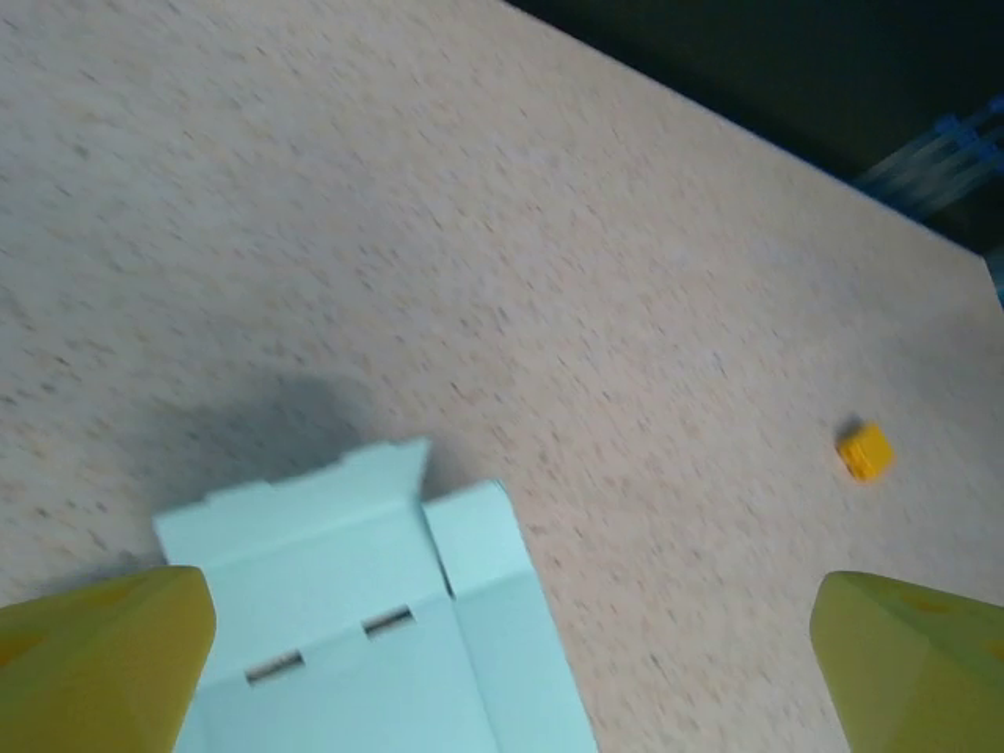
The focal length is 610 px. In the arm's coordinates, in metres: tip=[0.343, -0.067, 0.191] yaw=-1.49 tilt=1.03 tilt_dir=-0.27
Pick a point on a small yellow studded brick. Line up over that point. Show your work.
Small yellow studded brick: at (866, 451)
Spot straight below the gripper: (285, 644)
Gap right in the image ≈ 0.391 m
Gap up in the image ≈ 0.141 m
Image right, in the arm's axes = (cos(yaw), sin(yaw)) = (cos(-1.49), sin(-1.49)) = (0.081, -0.997)
Image up, in the arm's axes = (-sin(yaw), cos(yaw)) = (0.997, 0.081)
Move = gap right · image right + gap up · image up = 0.391 · (0.081, -0.997) + 0.141 · (0.997, 0.081) = (0.172, -0.378) m
New position = tip + move = (0.343, -0.067) + (0.172, -0.378) = (0.515, -0.445) m
Length of the move = √(0.172² + (-0.378)²) = 0.415 m
Lined up before the move (within 0.02 m)? 0.415 ≥ 0.02, so no
